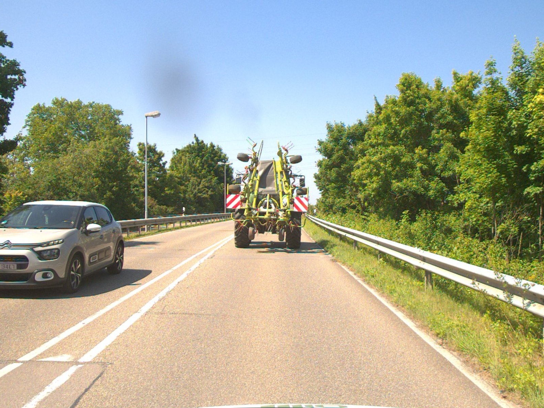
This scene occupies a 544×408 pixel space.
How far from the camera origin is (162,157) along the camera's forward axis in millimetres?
64442

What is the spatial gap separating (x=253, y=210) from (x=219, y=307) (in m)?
9.14

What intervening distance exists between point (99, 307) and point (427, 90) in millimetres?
23163

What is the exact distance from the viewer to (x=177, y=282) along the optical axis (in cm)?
1046

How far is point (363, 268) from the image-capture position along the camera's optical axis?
11842 mm

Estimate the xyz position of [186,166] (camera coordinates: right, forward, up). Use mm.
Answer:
(-12198, 78159, 5135)

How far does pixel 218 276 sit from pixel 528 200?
1495 centimetres

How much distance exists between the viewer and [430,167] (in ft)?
91.3

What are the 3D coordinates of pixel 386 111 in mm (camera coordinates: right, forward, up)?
(5807, 27844, 4509)

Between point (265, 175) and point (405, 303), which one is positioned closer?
point (405, 303)

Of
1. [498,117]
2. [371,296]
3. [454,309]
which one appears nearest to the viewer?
[454,309]

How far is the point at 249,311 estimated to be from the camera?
7.72 metres

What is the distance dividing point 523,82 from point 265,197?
10.1 meters

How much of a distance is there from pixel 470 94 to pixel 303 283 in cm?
1941

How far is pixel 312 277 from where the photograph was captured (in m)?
11.2

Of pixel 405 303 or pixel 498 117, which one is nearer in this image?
pixel 405 303

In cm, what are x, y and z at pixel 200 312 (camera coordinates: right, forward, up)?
(-100, 762, -143)

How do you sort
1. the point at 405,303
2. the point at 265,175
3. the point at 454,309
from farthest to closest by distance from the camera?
1. the point at 265,175
2. the point at 405,303
3. the point at 454,309

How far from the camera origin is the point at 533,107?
18.3m

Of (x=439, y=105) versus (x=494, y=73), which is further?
(x=439, y=105)

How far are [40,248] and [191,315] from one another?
3447 millimetres

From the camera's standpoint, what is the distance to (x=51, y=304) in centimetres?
818

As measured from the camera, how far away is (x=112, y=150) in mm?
39584
